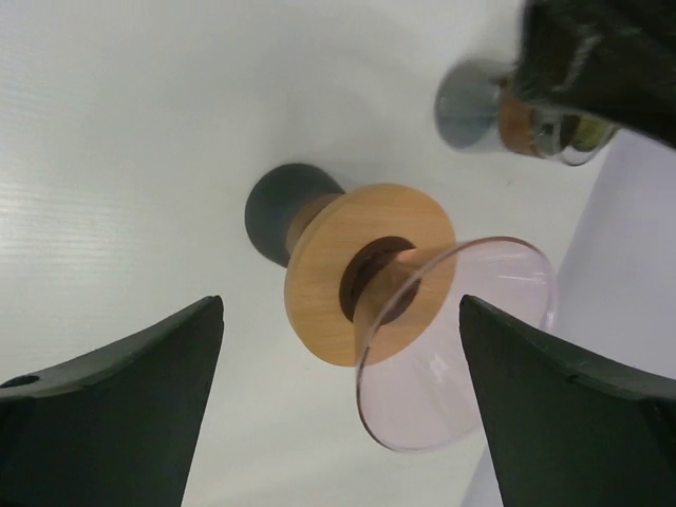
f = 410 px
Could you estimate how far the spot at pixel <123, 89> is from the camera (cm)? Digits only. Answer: 27.5
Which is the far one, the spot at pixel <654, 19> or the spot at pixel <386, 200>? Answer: spot at pixel <386, 200>
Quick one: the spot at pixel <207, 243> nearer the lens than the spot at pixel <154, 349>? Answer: No.
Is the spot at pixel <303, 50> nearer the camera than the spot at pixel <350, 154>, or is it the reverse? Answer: spot at pixel <303, 50>
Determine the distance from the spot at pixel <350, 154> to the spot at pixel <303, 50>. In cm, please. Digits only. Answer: 9.4
